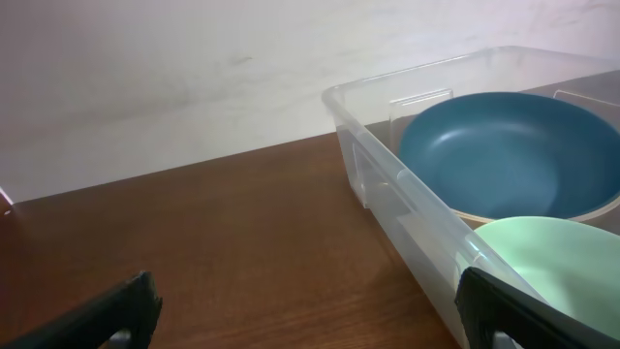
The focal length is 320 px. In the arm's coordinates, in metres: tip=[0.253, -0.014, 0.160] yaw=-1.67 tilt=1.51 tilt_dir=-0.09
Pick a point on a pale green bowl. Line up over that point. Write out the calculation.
Pale green bowl: pixel (560, 252)
Where the gripper would land: below the picture
Error right in the picture: about 0.168 m
Error up in the picture: about 0.107 m
Picture right, in the arm's axes = (cos(yaw), sin(yaw)) = (cos(-1.67), sin(-1.67)) = (-0.099, -0.995)
Picture up, in the arm's axes = (-sin(yaw), cos(yaw)) = (0.995, -0.099)
Move = error right * picture right + error up * picture up = 0.168 * (-0.099, -0.995) + 0.107 * (0.995, -0.099) = (0.090, -0.178) m
New position = tip + move = (0.253, -0.014) + (0.090, -0.178) = (0.343, -0.192) m
Distance to move = sqrt(0.090^2 + (-0.178)^2) = 0.199 m
Lined up already (within 0.02 m)? 0.199 >= 0.02, so no
